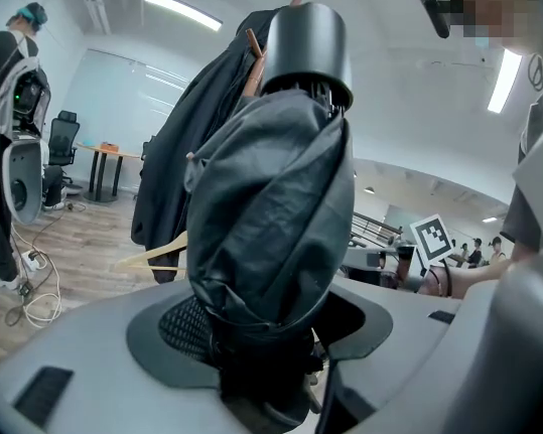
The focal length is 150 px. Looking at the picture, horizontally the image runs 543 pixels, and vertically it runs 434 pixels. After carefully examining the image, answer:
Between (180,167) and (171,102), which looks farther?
(171,102)

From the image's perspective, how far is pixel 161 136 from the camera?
312mm

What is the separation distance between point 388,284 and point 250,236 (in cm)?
28.4

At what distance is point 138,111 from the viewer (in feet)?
5.95

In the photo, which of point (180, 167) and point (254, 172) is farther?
point (180, 167)

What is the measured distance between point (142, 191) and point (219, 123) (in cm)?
29.9

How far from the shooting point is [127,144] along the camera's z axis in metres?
1.91

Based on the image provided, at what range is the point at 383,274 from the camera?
21.7 cm

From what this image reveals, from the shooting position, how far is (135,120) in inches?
72.63

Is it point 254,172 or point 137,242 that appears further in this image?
point 137,242

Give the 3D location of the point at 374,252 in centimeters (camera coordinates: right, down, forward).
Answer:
(15.7, 5.6, 21.0)

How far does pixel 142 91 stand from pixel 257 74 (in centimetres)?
328.1

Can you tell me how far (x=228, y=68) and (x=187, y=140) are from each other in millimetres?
256

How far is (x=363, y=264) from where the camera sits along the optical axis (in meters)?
0.21

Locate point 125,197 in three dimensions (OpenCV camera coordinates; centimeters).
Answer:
(-254.2, -29.1, 199.1)

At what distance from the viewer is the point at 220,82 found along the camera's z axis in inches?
12.97

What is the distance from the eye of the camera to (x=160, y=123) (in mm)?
2175

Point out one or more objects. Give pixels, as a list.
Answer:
- folded black fabric umbrella (270, 200)
